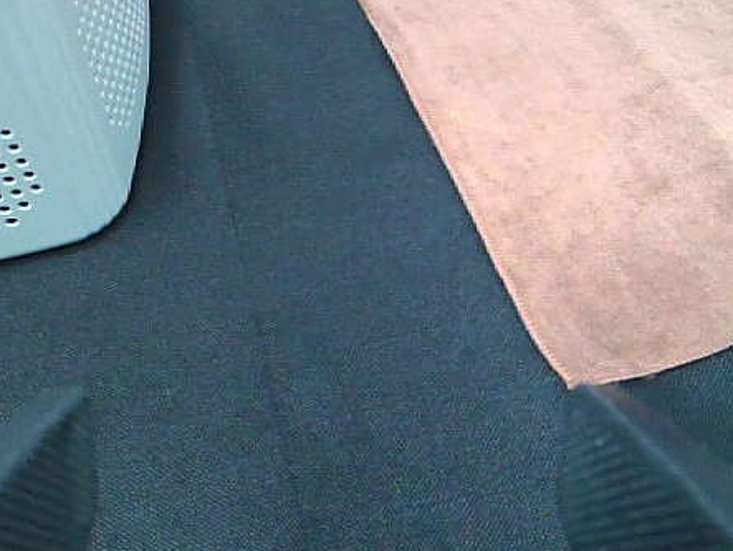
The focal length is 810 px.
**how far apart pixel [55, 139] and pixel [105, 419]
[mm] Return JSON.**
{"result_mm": 141}

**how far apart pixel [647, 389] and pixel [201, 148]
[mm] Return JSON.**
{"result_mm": 294}

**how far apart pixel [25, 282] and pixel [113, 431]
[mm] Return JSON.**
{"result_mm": 115}

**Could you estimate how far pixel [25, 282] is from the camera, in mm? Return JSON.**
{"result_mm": 452}

